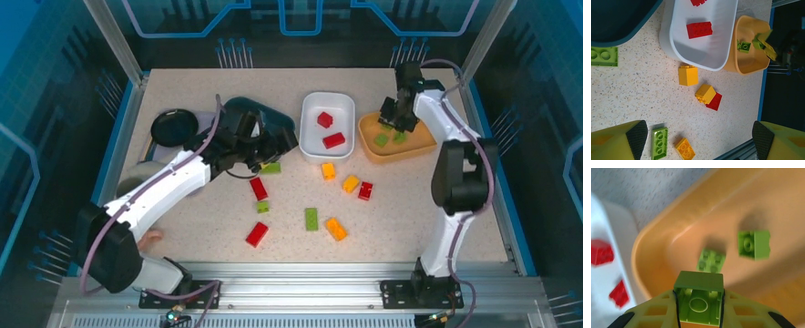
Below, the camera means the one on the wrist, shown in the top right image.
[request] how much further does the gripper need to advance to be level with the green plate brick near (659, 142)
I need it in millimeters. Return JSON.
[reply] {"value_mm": 114}
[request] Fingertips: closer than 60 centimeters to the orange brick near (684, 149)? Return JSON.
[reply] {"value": true}
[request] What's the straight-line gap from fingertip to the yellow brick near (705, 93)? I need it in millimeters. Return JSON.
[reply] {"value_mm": 229}
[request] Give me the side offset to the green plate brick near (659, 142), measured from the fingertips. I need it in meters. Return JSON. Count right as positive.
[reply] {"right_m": -0.085}
